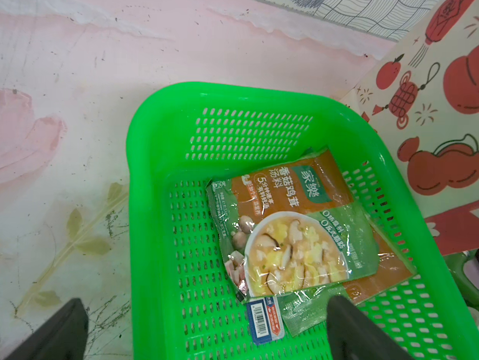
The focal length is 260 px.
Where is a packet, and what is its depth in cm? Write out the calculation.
Pixel: (297, 235)
Edges: (220, 247), (362, 208)
Size in the image = √((362 − 220)² + (247 − 208)²) = 147 px
Physical size ≈ 14.9 cm
Distance = focal length × physical size / size in the image = 260 × 14.9 / 147 = 26.4 cm
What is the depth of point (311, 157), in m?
0.298
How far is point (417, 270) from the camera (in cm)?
23.0
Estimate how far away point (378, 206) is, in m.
0.263
